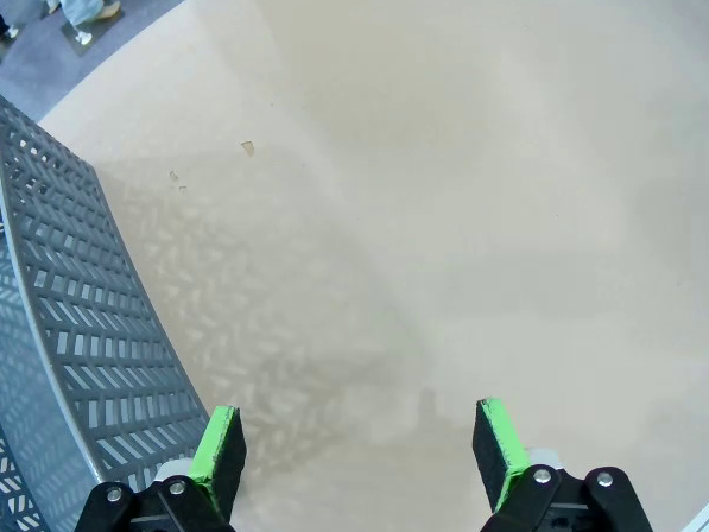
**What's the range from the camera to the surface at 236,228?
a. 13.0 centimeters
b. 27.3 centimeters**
b

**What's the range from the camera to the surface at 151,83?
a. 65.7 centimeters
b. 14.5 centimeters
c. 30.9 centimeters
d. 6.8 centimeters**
c

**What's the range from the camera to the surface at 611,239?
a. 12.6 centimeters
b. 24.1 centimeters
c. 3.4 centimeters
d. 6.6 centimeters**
b

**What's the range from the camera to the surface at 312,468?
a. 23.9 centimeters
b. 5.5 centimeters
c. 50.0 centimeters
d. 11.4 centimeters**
a

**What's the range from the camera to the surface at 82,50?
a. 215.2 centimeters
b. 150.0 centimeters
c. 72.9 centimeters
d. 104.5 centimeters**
b

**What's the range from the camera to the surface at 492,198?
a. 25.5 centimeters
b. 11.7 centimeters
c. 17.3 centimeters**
a

